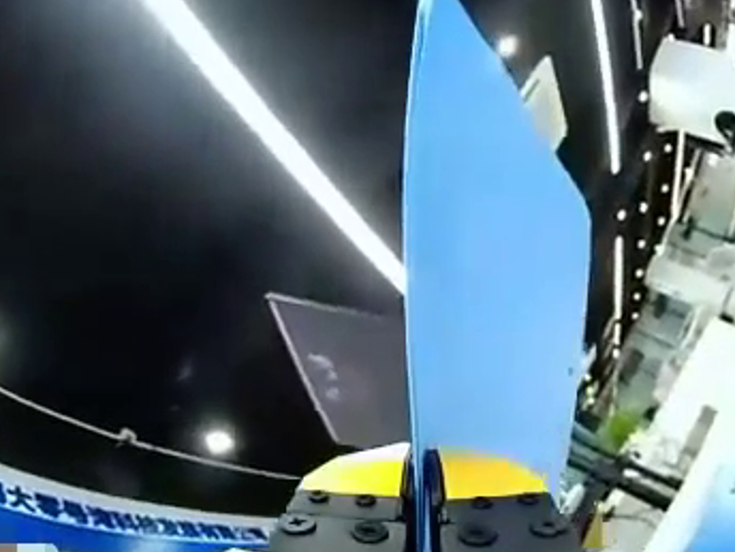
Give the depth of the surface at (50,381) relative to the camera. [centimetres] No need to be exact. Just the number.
181

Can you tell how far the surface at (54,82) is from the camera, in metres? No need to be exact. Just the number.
1.42

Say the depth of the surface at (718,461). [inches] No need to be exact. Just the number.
14

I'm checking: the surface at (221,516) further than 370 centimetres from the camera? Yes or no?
no

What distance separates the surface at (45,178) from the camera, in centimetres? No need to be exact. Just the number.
155

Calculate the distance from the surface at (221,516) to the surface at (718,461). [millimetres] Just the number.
2696

